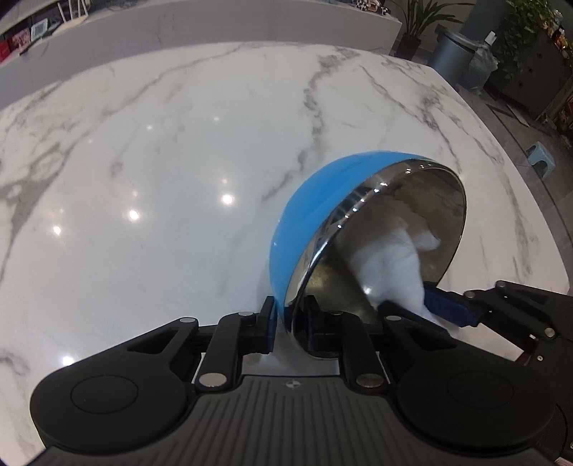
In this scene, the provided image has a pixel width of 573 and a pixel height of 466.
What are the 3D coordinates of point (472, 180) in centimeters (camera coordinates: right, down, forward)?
(24.9, -7.9, 29.9)

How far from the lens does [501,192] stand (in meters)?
0.309

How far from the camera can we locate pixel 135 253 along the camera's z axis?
18.0 cm

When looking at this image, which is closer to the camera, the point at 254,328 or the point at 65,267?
the point at 254,328

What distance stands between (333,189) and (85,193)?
0.228 metres

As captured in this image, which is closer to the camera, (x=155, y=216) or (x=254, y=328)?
(x=254, y=328)

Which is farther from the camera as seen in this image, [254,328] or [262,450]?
[254,328]

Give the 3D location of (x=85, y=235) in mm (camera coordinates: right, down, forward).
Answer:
(-173, -3, 175)

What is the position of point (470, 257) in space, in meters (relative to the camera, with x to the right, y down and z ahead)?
(0.190, 0.020, 0.237)

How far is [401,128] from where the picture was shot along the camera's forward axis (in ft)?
1.019

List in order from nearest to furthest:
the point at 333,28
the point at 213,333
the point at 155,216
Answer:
1. the point at 213,333
2. the point at 155,216
3. the point at 333,28

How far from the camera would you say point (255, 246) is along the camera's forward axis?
200 mm

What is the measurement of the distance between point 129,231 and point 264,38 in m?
1.309

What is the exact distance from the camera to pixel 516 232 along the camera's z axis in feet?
0.910

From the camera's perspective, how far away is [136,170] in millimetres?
211

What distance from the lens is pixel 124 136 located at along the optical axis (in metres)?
0.227

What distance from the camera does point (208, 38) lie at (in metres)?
0.969

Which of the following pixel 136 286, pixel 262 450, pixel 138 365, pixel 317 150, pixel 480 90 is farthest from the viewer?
pixel 480 90

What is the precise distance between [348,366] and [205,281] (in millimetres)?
139

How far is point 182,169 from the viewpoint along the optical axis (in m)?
0.220

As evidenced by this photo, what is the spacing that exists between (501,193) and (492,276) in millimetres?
162

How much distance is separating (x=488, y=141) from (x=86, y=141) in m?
0.620

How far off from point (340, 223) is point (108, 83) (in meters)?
0.393
